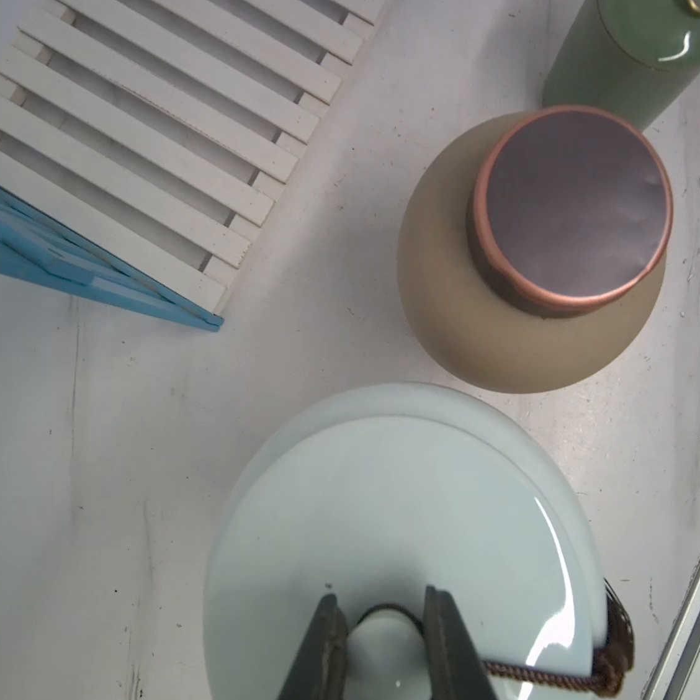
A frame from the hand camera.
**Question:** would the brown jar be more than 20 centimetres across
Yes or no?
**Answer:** no

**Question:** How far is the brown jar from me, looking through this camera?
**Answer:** 14.7 centimetres

